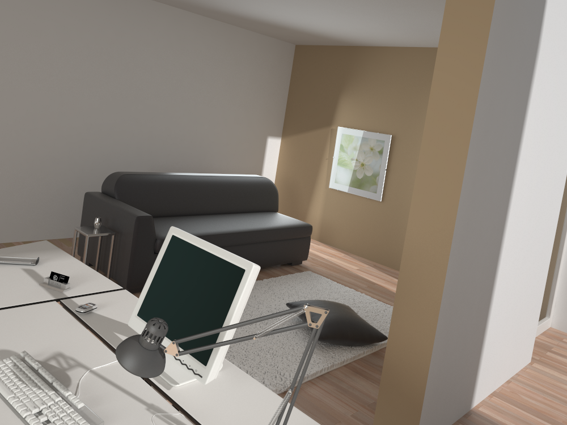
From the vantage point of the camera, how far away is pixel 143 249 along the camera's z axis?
404cm

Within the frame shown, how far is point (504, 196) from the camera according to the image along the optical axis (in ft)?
9.49

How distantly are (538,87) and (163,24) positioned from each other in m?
4.02

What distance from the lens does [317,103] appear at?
22.0ft

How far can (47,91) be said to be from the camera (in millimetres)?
4719

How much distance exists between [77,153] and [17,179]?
24.3 inches

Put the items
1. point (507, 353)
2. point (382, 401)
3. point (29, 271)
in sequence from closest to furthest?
point (29, 271) → point (382, 401) → point (507, 353)

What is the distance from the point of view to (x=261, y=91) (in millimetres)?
6690

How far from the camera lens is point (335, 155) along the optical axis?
6.49 meters

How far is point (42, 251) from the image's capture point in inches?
106

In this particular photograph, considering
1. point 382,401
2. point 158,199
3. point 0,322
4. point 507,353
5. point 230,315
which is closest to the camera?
point 230,315

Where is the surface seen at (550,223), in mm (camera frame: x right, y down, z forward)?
(1964, 78, 3698)

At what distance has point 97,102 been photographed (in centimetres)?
510

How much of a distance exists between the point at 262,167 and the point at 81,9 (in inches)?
125

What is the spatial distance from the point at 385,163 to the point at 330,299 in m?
2.11

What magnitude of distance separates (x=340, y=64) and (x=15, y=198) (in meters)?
4.10

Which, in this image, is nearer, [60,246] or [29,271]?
[29,271]

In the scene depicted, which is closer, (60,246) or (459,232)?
(459,232)

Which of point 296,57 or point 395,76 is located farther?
point 296,57

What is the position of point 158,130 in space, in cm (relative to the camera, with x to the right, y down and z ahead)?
(-145, -95, 570)

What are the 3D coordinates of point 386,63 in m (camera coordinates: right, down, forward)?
(1.26, -1.82, 5.94)

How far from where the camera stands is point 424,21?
14.2 feet

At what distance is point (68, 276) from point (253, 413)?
114cm
